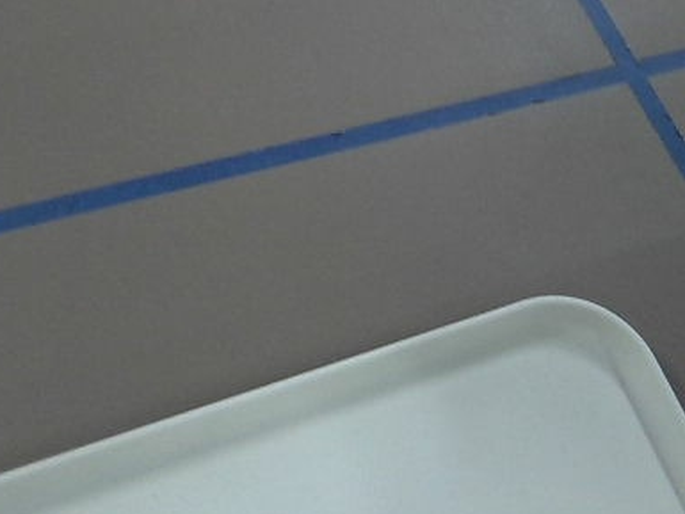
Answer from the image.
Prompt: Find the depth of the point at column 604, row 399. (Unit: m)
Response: Roughly 0.282 m from the viewpoint.

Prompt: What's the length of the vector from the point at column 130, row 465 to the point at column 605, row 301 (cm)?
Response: Looks like 17.2 cm.

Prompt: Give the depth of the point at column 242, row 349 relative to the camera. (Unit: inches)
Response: About 11.5 in from the camera.

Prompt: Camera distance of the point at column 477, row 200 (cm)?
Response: 32.0 cm or so.

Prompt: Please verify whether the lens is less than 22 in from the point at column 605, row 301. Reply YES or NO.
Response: YES.

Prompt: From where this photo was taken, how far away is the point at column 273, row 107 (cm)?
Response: About 33.8 cm.

